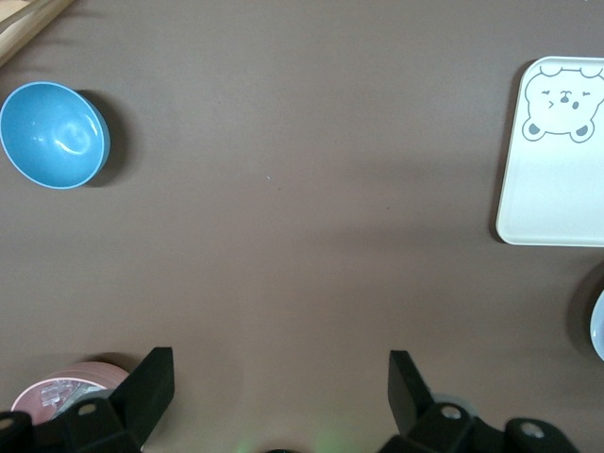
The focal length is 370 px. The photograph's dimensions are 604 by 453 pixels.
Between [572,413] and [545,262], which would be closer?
[545,262]

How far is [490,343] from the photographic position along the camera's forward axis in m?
0.613

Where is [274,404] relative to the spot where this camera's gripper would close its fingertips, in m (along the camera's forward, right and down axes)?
(0.475, -0.044, 0.242)

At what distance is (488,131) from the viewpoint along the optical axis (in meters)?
0.525

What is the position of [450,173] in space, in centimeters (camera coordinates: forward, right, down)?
(54.0, 21.6, -8.5)

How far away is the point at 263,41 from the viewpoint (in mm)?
492

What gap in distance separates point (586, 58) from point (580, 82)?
3.1cm

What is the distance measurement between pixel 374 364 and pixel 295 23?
21.24 inches

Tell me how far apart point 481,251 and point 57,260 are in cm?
66.6

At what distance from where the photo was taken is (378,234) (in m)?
0.563

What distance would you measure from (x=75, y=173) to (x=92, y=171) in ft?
0.098

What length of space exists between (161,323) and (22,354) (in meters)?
0.247

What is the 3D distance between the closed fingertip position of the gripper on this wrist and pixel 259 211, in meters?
0.402

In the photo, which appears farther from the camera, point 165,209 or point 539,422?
point 165,209

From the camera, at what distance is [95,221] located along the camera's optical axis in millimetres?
553

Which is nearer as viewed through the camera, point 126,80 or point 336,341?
point 126,80

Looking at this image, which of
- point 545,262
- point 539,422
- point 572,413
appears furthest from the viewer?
point 572,413

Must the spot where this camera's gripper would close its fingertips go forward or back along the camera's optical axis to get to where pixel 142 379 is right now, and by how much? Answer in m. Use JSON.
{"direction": "back", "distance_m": 0.039}

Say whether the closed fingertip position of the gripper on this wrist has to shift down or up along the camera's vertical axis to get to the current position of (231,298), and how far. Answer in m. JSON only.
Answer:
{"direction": "down", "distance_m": 0.047}

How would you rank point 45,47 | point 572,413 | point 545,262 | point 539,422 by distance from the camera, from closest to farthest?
point 539,422
point 45,47
point 545,262
point 572,413

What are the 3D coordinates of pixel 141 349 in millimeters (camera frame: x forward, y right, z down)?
(610, -275, 199)

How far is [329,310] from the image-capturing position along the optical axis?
0.594 metres

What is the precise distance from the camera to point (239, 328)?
0.601 metres

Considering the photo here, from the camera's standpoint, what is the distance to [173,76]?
1.647ft

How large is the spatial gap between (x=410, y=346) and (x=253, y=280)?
0.935 feet

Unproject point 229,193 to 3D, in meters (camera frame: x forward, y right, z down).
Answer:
(0.545, -0.112, -0.055)

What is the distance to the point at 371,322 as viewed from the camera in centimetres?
60.1
